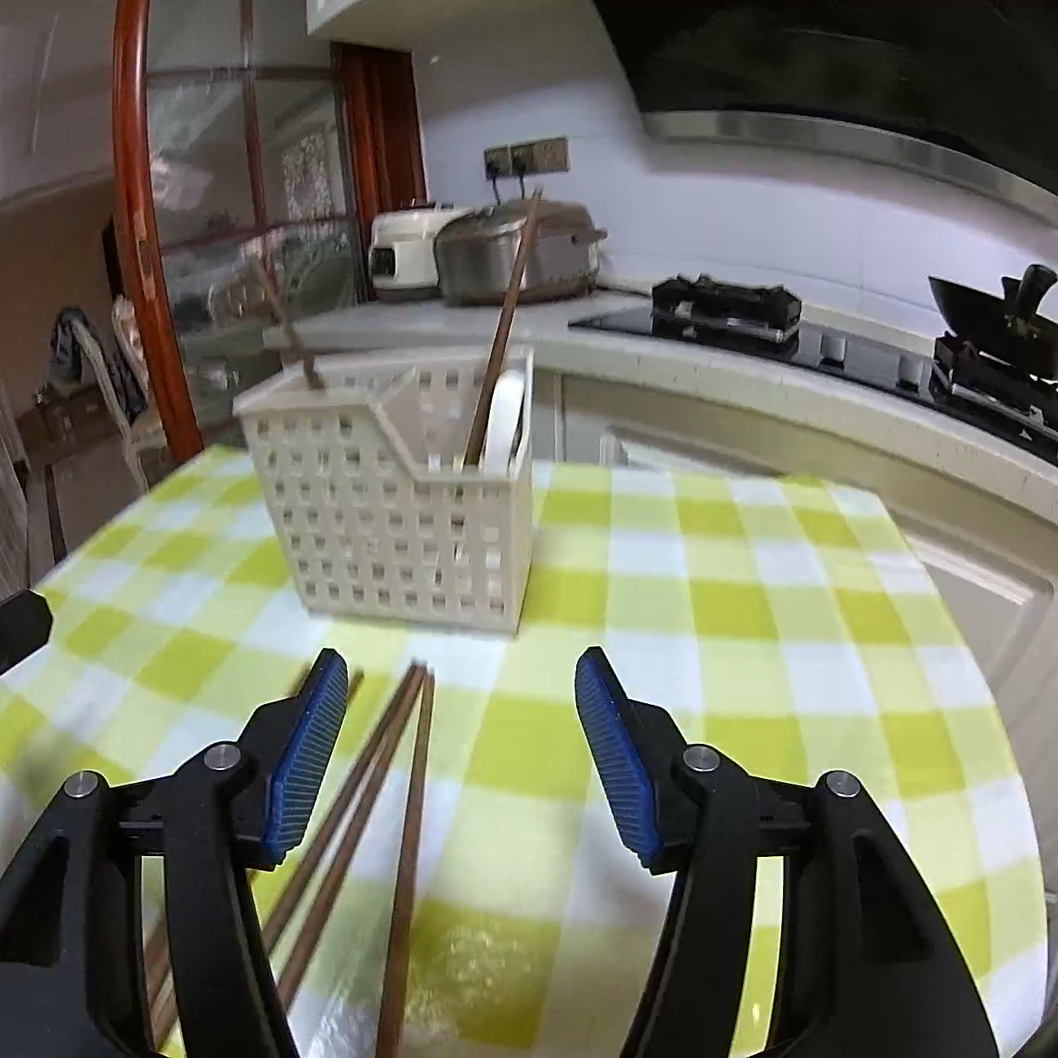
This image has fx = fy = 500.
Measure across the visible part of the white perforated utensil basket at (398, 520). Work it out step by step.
Real size ≈ 16.6 cm
Edge pixels: (383, 352), (385, 623)
Apparent size = √((385 - 383)² + (623 - 352)²) = 271 px
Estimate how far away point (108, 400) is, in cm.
175.7
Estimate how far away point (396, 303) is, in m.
1.101
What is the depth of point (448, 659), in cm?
28.2
